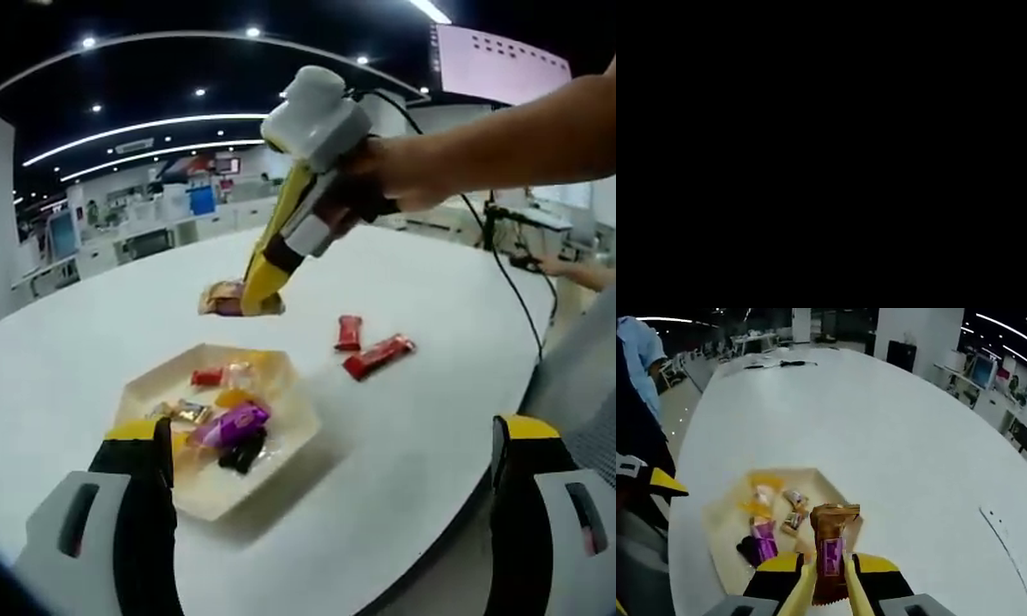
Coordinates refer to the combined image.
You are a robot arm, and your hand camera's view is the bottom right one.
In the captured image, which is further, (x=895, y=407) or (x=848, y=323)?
(x=848, y=323)

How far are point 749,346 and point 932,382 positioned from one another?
4577 millimetres

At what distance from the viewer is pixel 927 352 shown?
1.877 metres

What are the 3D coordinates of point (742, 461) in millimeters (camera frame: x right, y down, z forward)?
(-161, -4, 347)

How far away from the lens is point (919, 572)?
19.3cm

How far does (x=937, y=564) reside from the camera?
0.197m

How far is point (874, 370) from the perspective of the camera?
900 mm

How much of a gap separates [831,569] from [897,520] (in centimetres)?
19.1

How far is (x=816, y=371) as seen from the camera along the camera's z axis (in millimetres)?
817

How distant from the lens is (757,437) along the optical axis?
40.5 cm

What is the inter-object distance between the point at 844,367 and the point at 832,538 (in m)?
0.961

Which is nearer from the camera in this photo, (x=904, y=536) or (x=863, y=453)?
(x=904, y=536)

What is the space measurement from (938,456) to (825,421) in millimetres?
295

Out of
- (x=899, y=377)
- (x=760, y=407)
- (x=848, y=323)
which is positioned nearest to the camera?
(x=760, y=407)

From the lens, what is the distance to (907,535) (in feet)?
0.779

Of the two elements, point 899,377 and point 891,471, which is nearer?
point 891,471

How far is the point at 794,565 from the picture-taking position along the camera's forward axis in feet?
0.267

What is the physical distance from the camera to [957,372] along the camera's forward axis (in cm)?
167.4

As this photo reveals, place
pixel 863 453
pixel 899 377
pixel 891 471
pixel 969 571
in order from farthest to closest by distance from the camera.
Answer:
pixel 899 377
pixel 863 453
pixel 891 471
pixel 969 571

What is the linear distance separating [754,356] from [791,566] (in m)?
1.381

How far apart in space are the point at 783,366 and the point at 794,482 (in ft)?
2.749

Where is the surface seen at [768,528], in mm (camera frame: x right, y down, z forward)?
(-73, 88, 226)

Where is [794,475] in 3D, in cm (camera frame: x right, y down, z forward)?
(-4.3, 2.0, 28.9)
